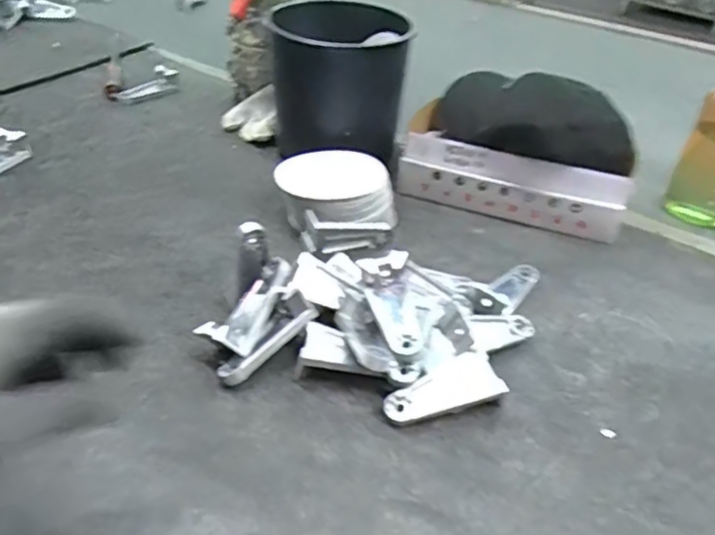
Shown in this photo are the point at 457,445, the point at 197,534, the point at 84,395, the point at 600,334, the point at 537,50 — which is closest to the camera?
the point at 84,395

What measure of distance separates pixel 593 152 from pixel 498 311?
0.23m

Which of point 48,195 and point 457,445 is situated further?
point 48,195

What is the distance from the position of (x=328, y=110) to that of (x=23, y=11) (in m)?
0.73

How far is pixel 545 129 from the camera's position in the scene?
25.24 inches

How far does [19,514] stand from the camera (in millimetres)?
408

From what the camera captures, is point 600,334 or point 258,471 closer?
point 258,471

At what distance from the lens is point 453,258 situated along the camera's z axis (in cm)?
66.2

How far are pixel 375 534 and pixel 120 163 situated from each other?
55.2 centimetres

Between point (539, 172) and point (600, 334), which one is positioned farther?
point (539, 172)

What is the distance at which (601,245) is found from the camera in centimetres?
69.8

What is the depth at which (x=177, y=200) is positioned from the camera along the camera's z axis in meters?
0.70

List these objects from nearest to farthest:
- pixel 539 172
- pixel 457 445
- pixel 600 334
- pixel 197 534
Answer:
pixel 197 534
pixel 457 445
pixel 600 334
pixel 539 172

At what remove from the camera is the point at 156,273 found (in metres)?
0.60

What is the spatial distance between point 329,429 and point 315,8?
1.894ft

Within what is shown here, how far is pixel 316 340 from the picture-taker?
20.26 inches

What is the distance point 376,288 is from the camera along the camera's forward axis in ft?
1.79

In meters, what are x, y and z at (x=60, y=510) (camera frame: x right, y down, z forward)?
(-0.201, 0.165, 0.410)

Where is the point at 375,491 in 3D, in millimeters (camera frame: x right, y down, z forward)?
(13, 161, 435)

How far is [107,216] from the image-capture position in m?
0.67

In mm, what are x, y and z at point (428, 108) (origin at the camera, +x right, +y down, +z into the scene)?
(95, -212, 806)

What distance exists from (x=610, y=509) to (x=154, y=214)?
531mm

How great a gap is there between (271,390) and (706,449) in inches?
13.89
